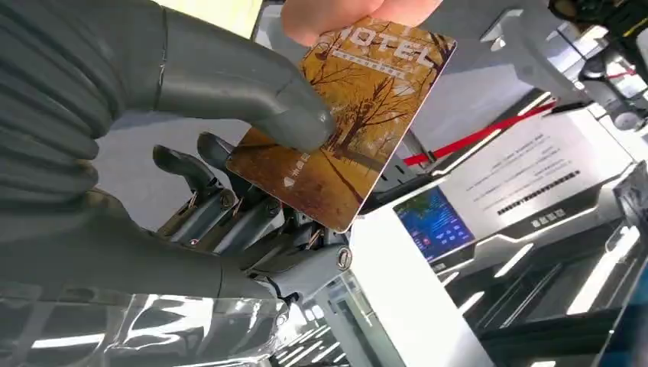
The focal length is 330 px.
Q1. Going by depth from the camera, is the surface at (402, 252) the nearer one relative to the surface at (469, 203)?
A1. yep

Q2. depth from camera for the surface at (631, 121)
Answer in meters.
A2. 1.43 m

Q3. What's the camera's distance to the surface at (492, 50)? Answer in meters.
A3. 3.32 m

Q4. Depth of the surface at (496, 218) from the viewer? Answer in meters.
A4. 6.11 m

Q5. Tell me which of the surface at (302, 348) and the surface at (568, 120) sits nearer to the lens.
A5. the surface at (302, 348)

